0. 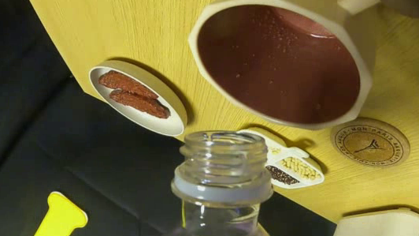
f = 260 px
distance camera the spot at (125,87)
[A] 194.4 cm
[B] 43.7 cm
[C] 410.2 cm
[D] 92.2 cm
B
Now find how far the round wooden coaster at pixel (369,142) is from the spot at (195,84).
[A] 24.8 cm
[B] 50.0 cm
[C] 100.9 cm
A
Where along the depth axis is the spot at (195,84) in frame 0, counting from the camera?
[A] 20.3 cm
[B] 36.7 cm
B
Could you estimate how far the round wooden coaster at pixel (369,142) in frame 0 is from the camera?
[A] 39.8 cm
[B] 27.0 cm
B
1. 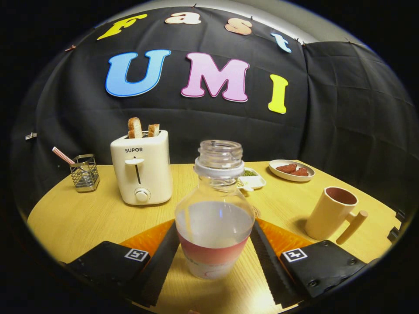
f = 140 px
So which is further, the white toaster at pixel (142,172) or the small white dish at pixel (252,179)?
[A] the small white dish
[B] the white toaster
A
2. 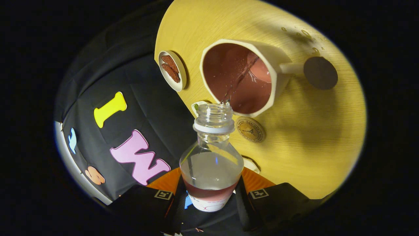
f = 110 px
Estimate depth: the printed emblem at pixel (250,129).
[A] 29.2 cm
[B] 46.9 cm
A
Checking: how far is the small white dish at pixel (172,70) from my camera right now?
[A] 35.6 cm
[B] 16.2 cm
A
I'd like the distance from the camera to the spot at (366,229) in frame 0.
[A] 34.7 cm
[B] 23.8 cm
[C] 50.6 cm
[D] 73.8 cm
A
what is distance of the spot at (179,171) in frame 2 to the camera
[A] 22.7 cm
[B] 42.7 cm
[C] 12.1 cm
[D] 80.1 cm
C
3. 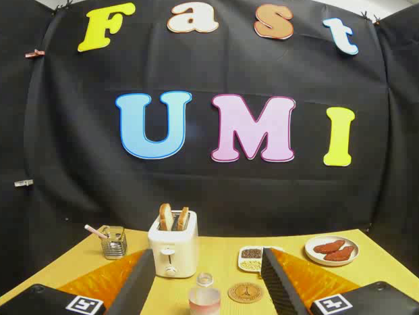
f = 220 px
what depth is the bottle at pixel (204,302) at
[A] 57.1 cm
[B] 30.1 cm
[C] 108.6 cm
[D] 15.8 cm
B
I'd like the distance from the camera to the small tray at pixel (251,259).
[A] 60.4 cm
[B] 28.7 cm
A
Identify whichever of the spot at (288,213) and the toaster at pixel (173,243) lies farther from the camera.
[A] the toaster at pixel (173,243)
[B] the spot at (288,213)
B
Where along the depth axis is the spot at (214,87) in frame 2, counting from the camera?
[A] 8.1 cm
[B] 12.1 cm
B
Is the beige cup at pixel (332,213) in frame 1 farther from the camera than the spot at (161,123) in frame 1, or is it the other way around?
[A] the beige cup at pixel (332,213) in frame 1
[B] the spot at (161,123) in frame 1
B
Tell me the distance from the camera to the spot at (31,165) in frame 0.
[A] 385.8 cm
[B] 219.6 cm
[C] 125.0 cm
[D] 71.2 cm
D
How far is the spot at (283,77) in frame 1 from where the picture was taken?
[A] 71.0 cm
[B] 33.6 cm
A
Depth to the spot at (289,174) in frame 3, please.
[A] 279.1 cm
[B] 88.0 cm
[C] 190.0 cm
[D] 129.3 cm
B
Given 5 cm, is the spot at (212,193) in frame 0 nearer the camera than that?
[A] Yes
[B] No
B
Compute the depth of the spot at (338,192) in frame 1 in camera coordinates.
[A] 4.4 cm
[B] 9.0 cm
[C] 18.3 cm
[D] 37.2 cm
C
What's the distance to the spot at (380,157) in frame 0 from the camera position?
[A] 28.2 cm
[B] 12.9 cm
A
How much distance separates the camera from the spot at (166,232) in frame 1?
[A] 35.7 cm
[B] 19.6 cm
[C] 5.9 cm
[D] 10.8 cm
D
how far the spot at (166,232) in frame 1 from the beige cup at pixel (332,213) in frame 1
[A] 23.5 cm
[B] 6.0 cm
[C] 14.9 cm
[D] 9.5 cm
A
